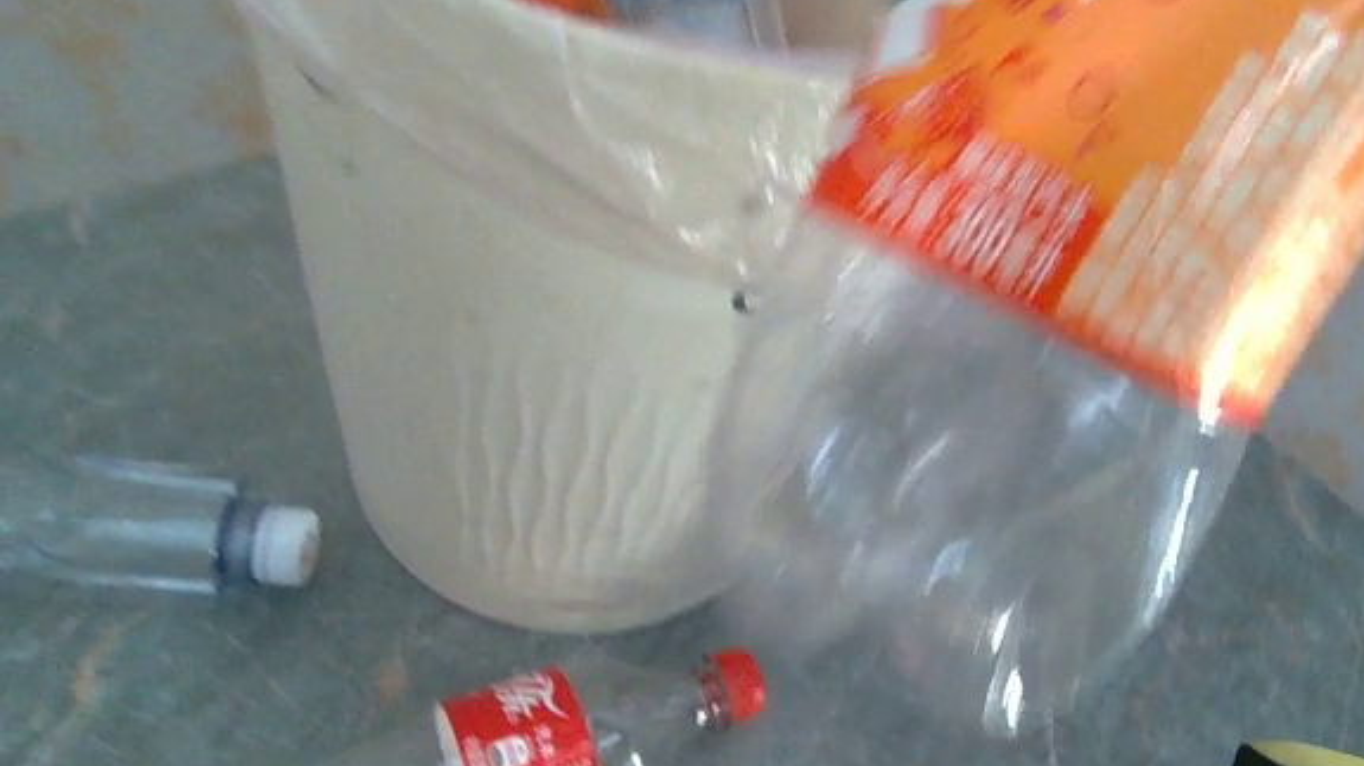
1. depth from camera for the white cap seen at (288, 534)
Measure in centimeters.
37.6
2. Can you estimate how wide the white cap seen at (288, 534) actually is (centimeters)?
2.5
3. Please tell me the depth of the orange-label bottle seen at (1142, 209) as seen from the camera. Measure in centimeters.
8.2
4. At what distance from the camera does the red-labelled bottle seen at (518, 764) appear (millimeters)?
327
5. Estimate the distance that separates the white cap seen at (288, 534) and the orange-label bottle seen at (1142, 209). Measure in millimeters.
373
